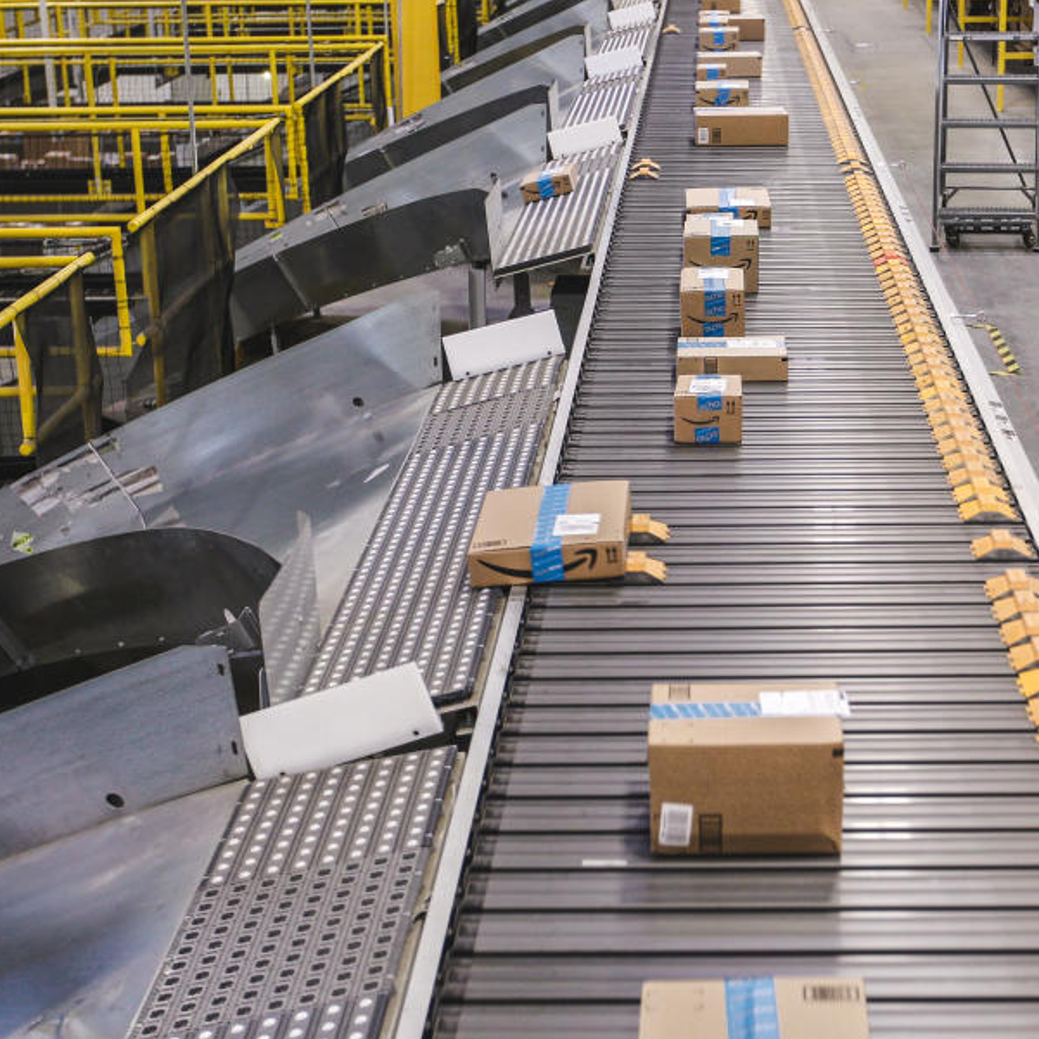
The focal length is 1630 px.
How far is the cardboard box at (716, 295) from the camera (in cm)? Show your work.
Endpoints: (680, 294), (745, 294)
Real size ~ 21.7 cm
Size in pixels = 745 - 680 = 65 px
Depth = focal length * real size / size in pixels = 1630 * 21.7 / 65 = 544.2 cm
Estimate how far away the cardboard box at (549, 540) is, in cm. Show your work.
Endpoints: (470, 538), (629, 529)
Real size ~ 38.2 cm
Size in pixels = sqrt((629 - 470)**2 + (538 - 529)**2) = 159 px
Depth = focal length * real size / size in pixels = 1630 * 38.2 / 159 = 391.6 cm
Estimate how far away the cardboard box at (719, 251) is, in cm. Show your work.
Endpoints: (747, 219), (747, 294)
Real size ~ 27.3 cm
Size in pixels = 294 - 219 = 75 px
Depth = focal length * real size / size in pixels = 1630 * 27.3 / 75 = 593.3 cm
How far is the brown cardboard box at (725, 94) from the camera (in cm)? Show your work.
Endpoints: (695, 93), (749, 92)
Real size ~ 29.8 cm
Size in pixels = sqrt((749 - 695)**2 + (93 - 92)**2) = 54 px
Depth = focal length * real size / size in pixels = 1630 * 29.8 / 54 = 899.5 cm
